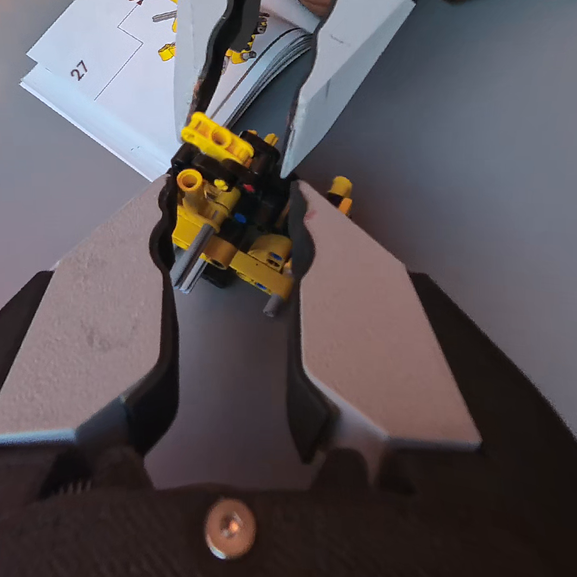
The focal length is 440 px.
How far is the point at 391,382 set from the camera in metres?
0.076

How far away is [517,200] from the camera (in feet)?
0.692

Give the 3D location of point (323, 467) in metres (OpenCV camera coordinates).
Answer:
(0.004, 0.023, 0.064)

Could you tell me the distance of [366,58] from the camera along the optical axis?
12.9cm

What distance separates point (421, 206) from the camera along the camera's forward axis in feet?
0.665

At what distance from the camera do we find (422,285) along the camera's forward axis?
95 millimetres

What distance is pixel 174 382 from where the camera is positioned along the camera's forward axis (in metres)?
0.078

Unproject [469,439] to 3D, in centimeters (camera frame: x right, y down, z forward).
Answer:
(2.5, 2.0, 7.1)

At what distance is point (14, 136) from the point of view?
18.0 cm

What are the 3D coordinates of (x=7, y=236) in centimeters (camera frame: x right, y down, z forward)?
(-11.9, -2.3, 16.9)

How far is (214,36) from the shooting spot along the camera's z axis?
0.416 ft

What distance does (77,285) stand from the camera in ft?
0.280
